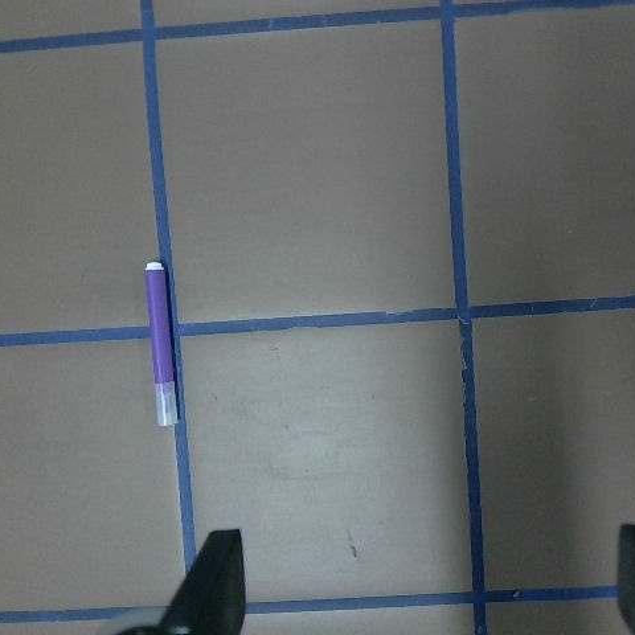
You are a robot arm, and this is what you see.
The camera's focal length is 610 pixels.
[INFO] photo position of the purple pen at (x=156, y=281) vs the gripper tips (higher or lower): higher
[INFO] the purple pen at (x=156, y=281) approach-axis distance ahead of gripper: 342 millimetres
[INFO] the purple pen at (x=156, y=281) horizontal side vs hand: left
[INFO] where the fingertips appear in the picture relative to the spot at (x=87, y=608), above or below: above
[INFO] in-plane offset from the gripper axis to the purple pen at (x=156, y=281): left 195 millimetres, up 50 millimetres
